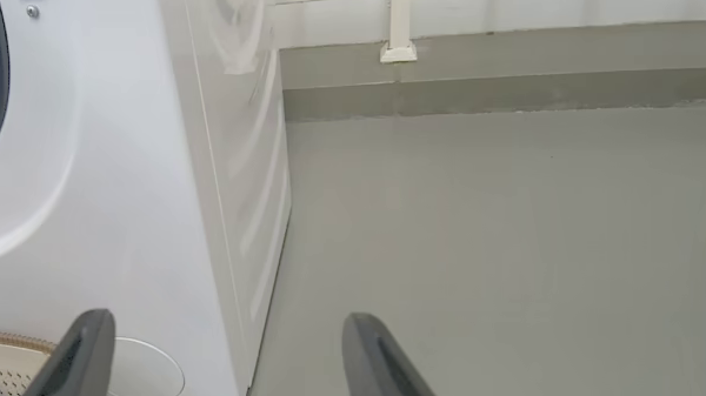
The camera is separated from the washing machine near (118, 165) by 40.8 cm.
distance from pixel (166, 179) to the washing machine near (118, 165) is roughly 3.8 cm
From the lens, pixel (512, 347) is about 67.4 cm away.
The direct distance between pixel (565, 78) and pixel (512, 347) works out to 62.2 cm.
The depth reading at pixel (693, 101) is 115.3 cm.
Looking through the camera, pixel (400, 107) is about 116.6 cm away.
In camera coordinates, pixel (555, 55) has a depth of 119.9 cm.
